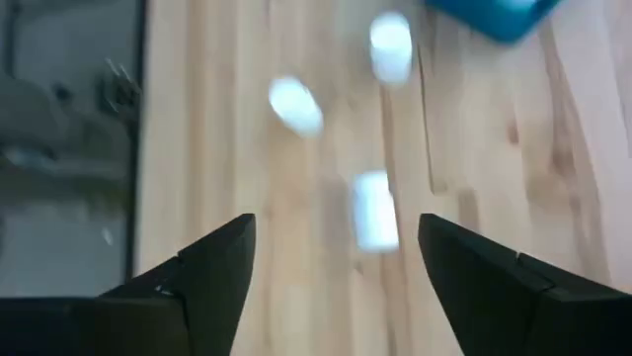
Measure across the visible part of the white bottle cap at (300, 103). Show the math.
Real span ≈ 3.8 cm
Endpoints: (280, 116), (312, 97)
Span in the image = √((312 - 280)² + (116 - 97)²) = 37 px
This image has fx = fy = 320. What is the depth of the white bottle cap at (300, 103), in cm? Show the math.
Depth = focal length × real span / span in the image = 320 × 3.8 / 37 = 32.9 cm
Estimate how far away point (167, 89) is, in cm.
43.2
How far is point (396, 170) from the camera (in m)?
0.342
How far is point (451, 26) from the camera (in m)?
0.348
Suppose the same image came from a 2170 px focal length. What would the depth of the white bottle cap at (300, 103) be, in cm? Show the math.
Depth = focal length × real span / span in the image = 2170 × 3.8 / 37 = 222.9 cm
